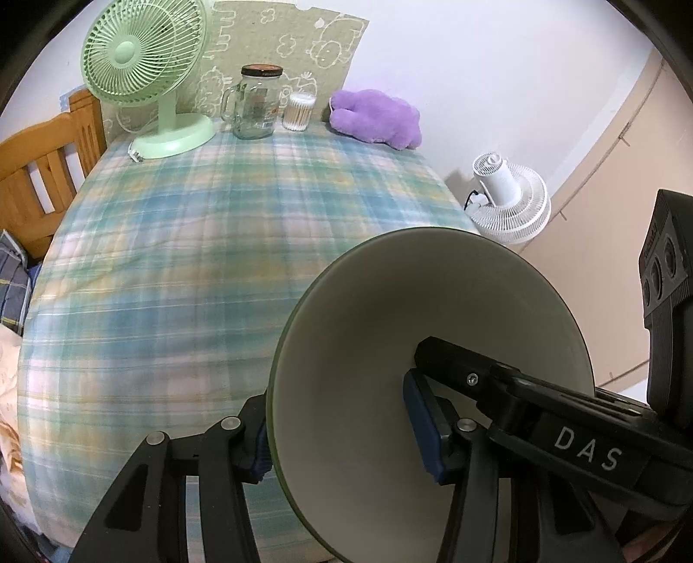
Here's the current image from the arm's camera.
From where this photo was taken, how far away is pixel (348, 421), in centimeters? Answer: 9.6 centimeters.
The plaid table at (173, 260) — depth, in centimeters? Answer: 23.7 centimeters.
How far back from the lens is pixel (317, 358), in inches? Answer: 3.3 inches.
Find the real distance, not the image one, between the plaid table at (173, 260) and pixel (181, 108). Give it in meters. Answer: 0.428 meters.
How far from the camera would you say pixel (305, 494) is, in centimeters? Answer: 6.0 centimeters.
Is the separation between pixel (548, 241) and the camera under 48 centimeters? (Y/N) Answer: N.
